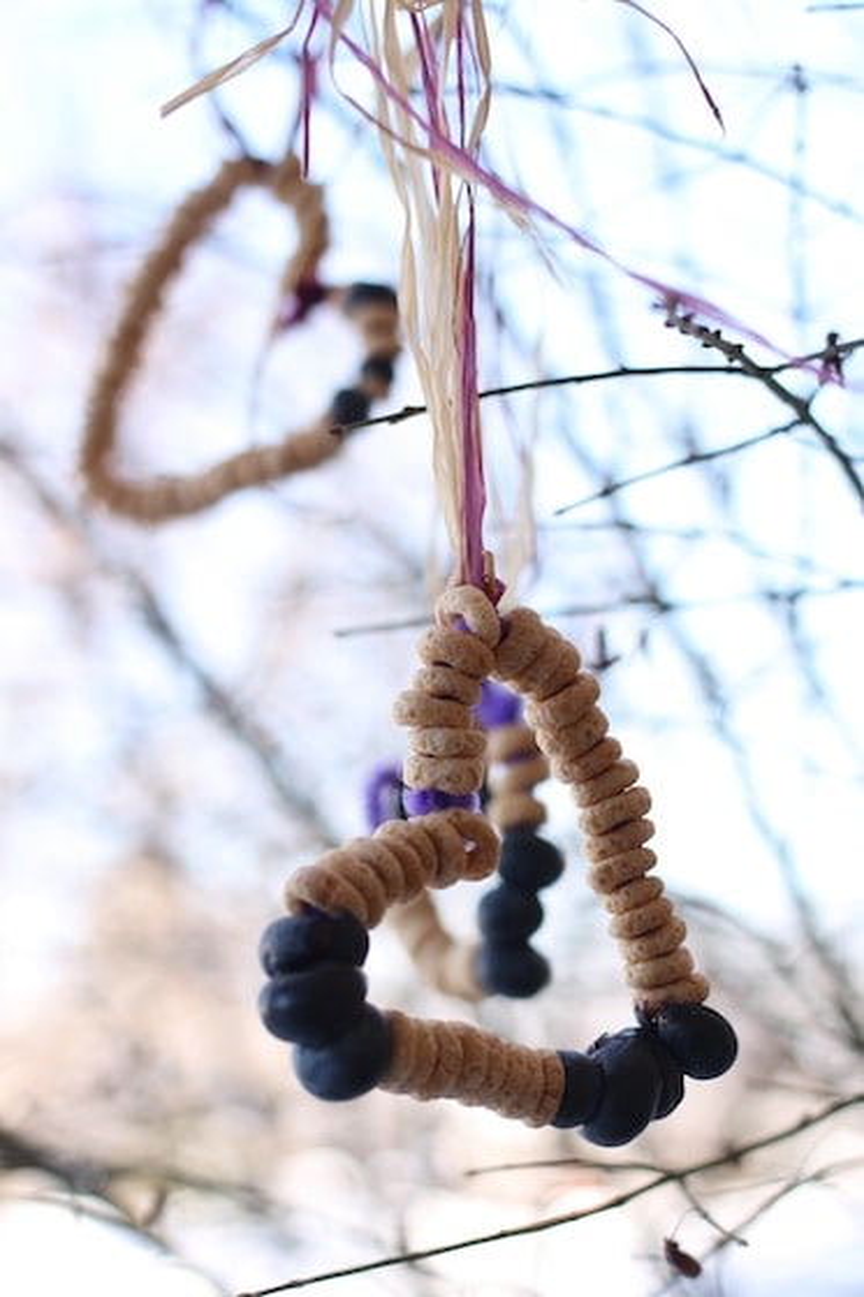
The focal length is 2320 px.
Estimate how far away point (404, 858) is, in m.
0.397
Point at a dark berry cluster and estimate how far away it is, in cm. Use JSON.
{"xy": [323, 1004], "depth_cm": 37.5}
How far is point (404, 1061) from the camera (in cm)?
38.8
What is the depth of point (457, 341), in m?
0.442
